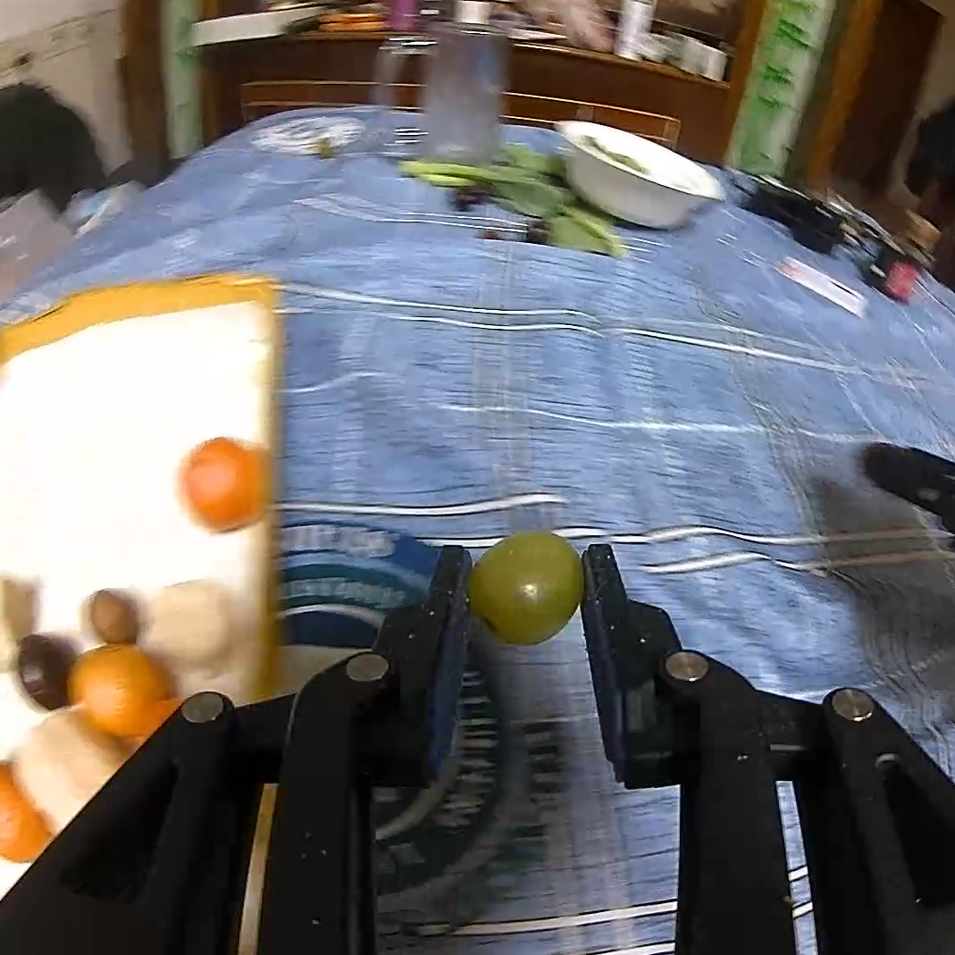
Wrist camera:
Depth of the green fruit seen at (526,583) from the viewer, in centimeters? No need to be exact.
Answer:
about 11 cm
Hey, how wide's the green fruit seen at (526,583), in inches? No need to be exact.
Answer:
about 1 in
